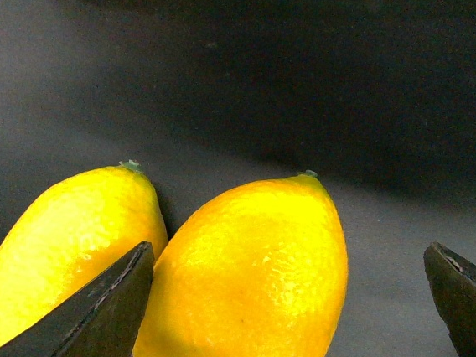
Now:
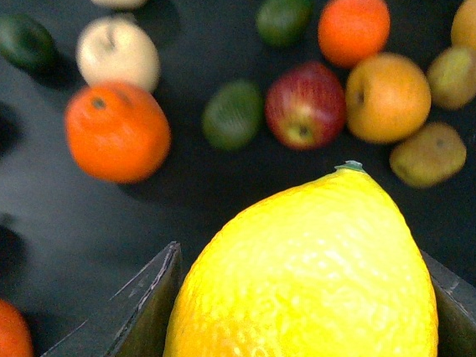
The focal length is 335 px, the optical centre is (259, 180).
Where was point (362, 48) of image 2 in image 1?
out of view
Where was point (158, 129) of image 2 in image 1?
out of view
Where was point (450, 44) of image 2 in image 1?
out of view
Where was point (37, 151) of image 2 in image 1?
out of view
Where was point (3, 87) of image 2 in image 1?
out of view
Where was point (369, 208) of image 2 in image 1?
moved
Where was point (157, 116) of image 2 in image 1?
out of view
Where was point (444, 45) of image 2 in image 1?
out of view
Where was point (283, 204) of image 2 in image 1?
moved
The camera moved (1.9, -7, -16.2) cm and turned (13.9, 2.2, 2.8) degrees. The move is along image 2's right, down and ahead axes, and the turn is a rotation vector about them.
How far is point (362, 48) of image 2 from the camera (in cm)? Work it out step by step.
Match in image 1: out of view, so can't triangulate
Estimated depth ≈ 34.9 cm
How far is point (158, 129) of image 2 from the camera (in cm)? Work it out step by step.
Match in image 1: out of view, so can't triangulate
Estimated depth ≈ 30.6 cm
